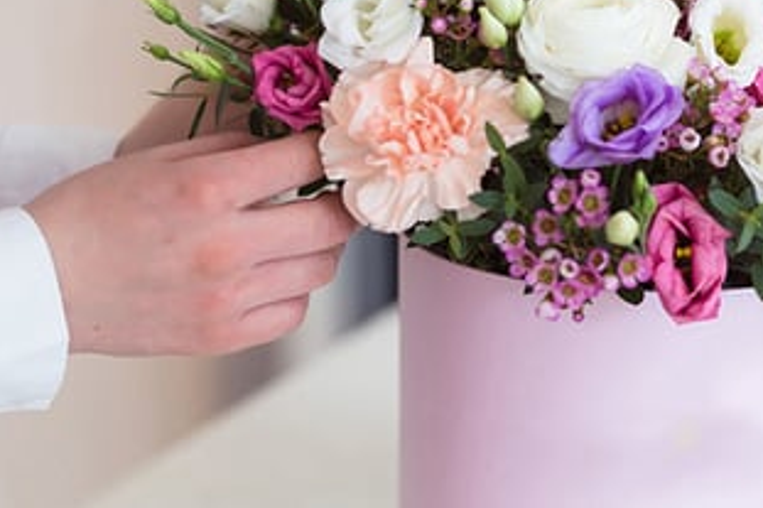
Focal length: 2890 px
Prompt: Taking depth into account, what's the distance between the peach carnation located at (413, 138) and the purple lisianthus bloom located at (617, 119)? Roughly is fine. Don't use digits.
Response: Three inches

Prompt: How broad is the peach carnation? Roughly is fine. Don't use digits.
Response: Three inches

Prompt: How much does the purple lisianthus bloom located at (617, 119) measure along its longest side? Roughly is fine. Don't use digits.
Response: Two inches

